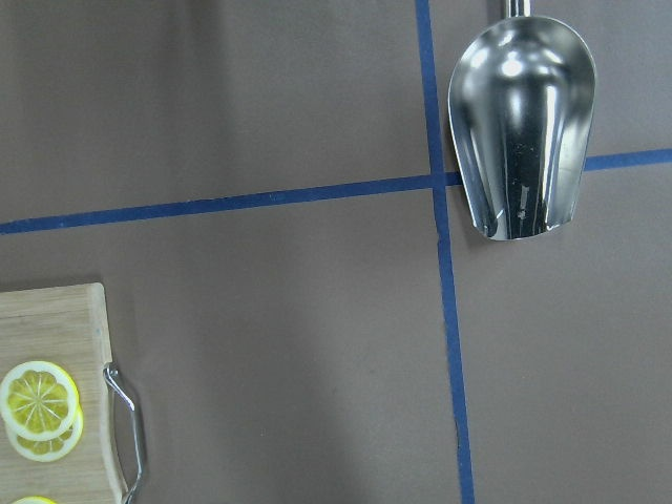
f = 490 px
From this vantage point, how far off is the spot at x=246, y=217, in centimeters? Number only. 36.7
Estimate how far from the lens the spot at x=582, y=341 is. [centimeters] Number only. 36.2
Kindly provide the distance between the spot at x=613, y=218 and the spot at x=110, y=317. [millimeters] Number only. 386
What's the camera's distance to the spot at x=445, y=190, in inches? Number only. 14.2
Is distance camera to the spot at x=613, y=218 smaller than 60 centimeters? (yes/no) Yes
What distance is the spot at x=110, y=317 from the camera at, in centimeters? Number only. 37.3
